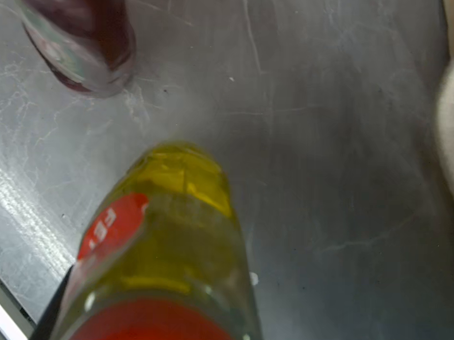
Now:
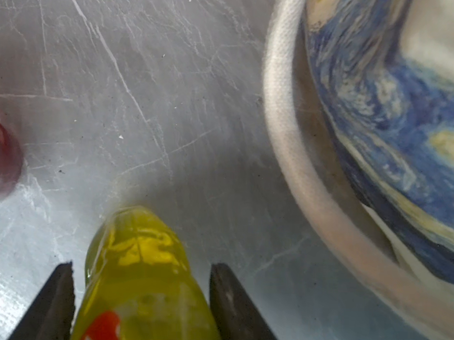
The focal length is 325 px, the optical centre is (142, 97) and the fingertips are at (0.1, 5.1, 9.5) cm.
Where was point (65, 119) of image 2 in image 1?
[182, 42]
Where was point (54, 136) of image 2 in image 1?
[167, 54]
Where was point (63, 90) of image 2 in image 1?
[186, 13]
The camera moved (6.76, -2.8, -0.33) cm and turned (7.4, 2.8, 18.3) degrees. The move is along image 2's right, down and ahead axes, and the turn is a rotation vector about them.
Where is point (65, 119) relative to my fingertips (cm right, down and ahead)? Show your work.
Same point in image 1: (182, 42)
Lens distortion: small
With the camera's turn undone = (182, 42) rotated by (-7.4, -2.8, -18.3) degrees = (153, 77)
Parallax in x = 153 - 65 = 88 px
Pixels from centre = 153 - 142 = 11 px
Depth = (focal length * move right - pixels from centre * move ahead) / parallax = (325 * 6.76 - 11 * (-0.33)) / 88 = (2197 - (-3.63)) / 88 = 2200.63 / 88 = 25.0 cm
Right of the camera = (x - centre x) * depth / focal length = (65 - 142) * 25.0 / 325 = -5.9 cm
Down from the camera = (y - centre y) * depth / focal length = (119 - 97) * 25.0 / 325 = 1.7 cm
Offset = (right, down, depth) - fingertips = (-5.9, 1.7, 25.0) - (0.1, 5.1, 9.5) = (-6.0, -3.4, 15.5) cm
If I closed now, would that point be between the fingertips? no
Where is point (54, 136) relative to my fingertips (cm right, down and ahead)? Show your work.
Same point in image 1: (167, 54)
Lens distortion: small
With the camera's turn undone = (167, 54) rotated by (-7.4, -2.8, -18.3) degrees = (143, 92)
Parallax in x = 143 - 54 = 89 px
Pixels from centre = 143 - 142 = 1 px
Depth = (focal length * move right - pixels from centre * move ahead) / parallax = (325 * 6.76 - 1 * (-0.33)) / 89 = (2197 - (-0.33)) / 89 = 2197.33 / 89 = 24.7 cm
Right of the camera ≈ -6.7 cm
Down from the camera ≈ 2.8 cm
Offset = (right, down, depth) - fingertips = (-6.7, 2.8, 24.7) - (0.1, 5.1, 9.5) = (-6.8, -2.3, 15.2) cm
If I closed now, would that point be between the fingertips? no
